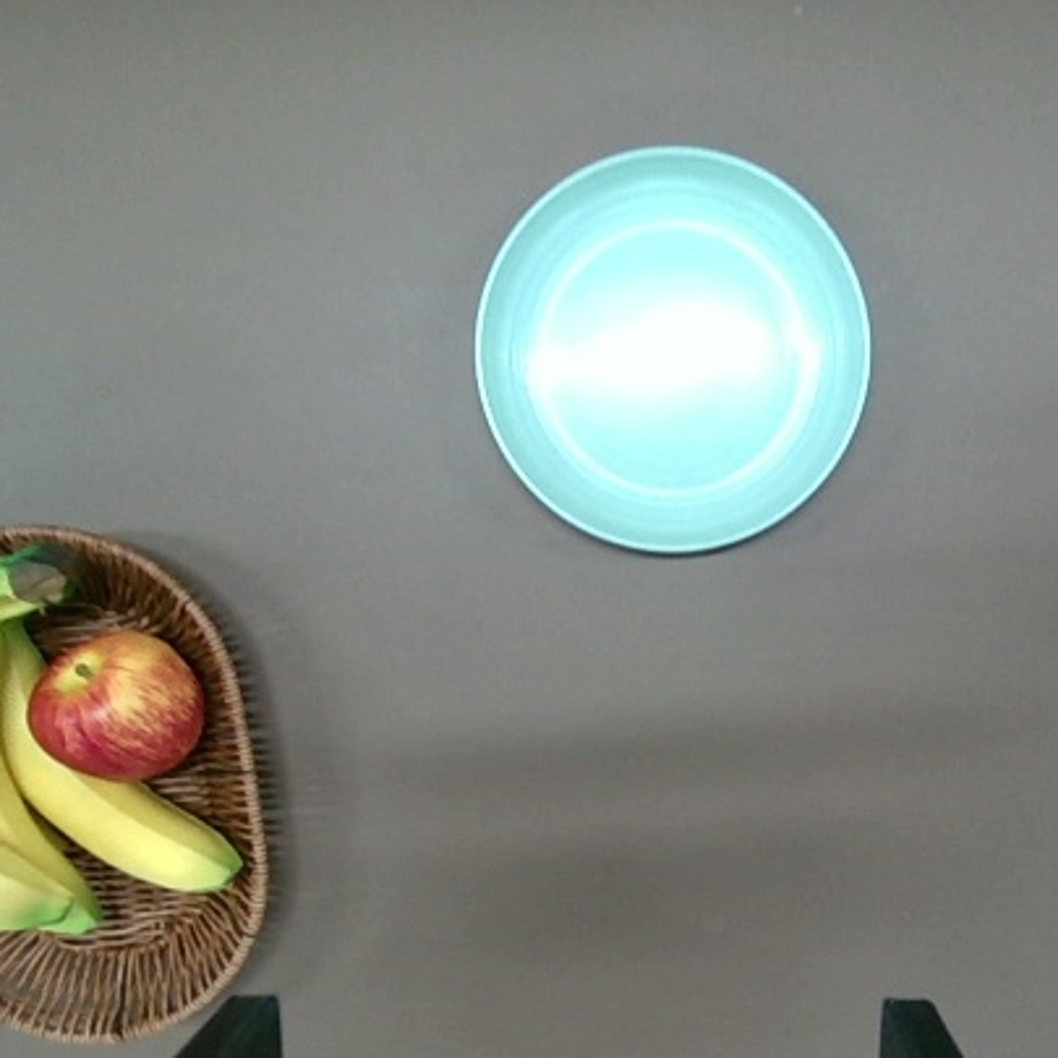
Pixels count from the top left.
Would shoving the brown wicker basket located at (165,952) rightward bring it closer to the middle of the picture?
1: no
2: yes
2: yes
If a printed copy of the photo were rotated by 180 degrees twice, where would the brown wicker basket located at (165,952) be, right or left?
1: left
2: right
1: left
